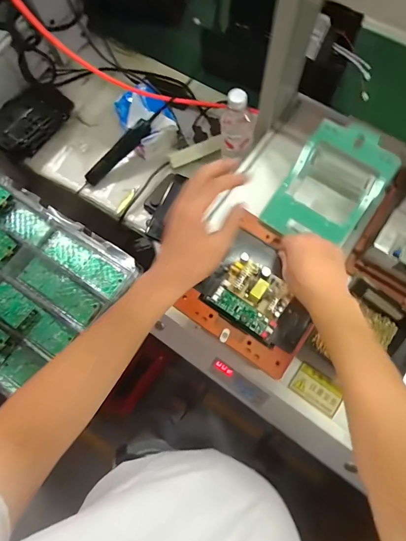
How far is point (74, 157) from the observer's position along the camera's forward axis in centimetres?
89.3

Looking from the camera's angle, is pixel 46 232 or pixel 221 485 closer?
pixel 221 485

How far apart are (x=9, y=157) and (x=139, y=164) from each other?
36.5cm

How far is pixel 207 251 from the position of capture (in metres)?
0.395

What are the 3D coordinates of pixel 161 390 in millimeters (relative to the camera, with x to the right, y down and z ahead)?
(-170, 489, 1421)

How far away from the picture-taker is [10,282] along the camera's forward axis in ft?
2.530

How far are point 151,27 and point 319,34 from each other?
0.464m

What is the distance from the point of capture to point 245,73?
42.53 inches

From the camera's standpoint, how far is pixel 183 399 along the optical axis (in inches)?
55.47

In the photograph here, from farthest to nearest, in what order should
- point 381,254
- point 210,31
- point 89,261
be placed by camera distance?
1. point 210,31
2. point 89,261
3. point 381,254

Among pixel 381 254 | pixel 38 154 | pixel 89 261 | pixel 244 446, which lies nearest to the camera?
pixel 381 254

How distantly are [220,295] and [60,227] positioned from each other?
49.2cm

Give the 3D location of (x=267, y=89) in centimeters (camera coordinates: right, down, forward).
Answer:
(11.4, -31.9, 61.4)

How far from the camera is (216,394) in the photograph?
1399 millimetres

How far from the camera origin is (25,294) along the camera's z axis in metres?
0.770

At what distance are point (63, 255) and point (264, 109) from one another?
1.778 ft

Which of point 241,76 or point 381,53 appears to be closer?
point 381,53

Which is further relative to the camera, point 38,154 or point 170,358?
point 170,358

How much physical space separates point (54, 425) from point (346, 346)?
34.1 centimetres

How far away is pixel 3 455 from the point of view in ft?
1.188

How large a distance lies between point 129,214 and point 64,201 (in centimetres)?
39.8

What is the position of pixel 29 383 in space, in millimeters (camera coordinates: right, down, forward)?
(-192, 126, 387)

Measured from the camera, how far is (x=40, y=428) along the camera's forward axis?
383mm
